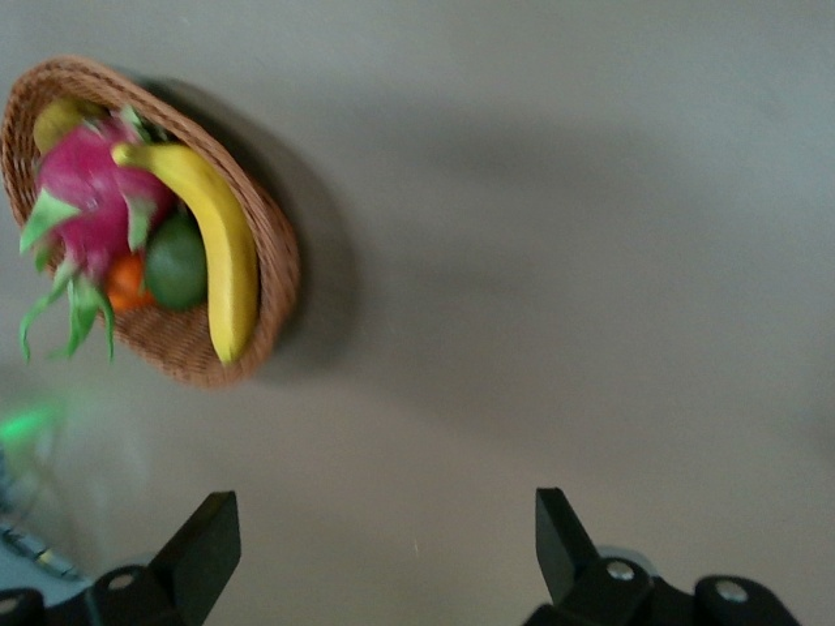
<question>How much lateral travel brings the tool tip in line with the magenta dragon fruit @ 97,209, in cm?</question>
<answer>24.7 centimetres left</answer>
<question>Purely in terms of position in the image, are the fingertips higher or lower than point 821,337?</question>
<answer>lower</answer>
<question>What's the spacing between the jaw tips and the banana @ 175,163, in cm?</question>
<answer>34.4 centimetres</answer>
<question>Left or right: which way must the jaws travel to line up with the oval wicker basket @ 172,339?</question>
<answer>left</answer>
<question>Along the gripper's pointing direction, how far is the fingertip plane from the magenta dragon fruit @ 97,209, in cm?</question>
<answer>25.5 centimetres</answer>
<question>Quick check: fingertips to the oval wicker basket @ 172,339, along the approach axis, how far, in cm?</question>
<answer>33.9 centimetres</answer>
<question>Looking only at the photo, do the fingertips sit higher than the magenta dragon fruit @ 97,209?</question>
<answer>no</answer>
